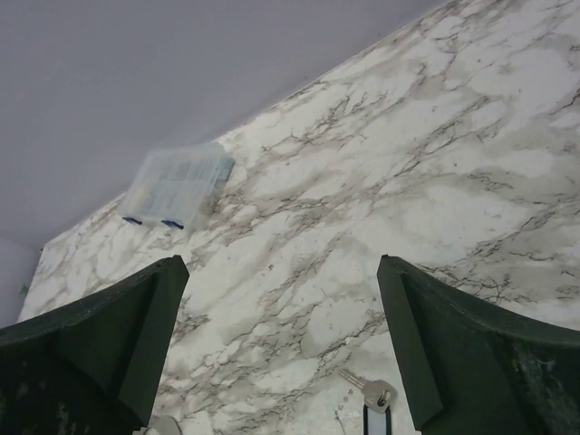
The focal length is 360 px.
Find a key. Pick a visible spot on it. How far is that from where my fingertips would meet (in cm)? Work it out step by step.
Where the fingertips would meet: at (278, 266), depth ≈ 14.9 cm
Key: at (379, 393), depth ≈ 29.7 cm
Ahead = object depth - fingertip depth = 29.7 - 14.9 = 14.8 cm
Right of the fingertips ≈ 7.9 cm
Down from the fingertips ≈ 12.7 cm
Total distance = √(ahead² + right² + down²) = √(14.8² + 7.9² + 12.7²) = 21.0 cm
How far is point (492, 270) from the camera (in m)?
0.295
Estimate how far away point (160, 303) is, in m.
0.124
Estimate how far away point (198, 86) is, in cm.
55.7
